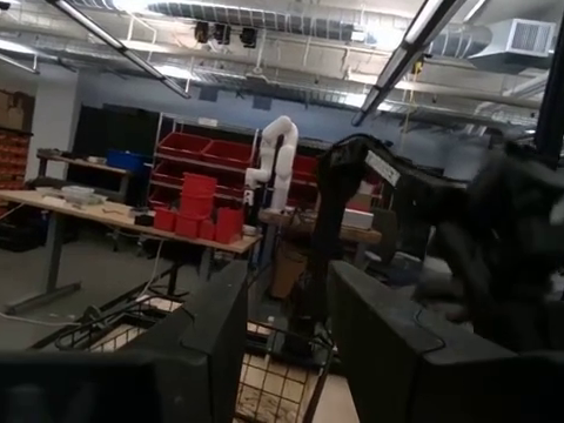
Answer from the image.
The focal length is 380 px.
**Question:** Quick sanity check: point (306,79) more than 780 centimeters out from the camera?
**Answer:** Nope.

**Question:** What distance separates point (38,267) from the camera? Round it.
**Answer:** Around 329 centimeters.

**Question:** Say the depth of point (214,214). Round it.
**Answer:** Around 226 centimeters.

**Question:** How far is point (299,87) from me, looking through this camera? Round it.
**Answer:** Around 471 centimeters.

